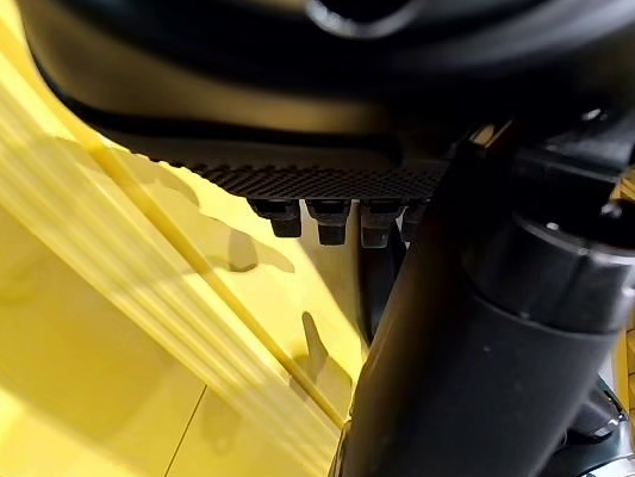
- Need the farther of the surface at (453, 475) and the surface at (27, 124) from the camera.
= surface at (27, 124)
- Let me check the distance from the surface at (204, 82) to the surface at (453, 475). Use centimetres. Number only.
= 8.2
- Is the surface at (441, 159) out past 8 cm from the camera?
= no
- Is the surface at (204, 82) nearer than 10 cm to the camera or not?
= yes
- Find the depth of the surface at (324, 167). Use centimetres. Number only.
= 7.1
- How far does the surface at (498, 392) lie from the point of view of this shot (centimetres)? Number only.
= 5.6
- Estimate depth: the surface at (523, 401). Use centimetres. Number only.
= 5.5
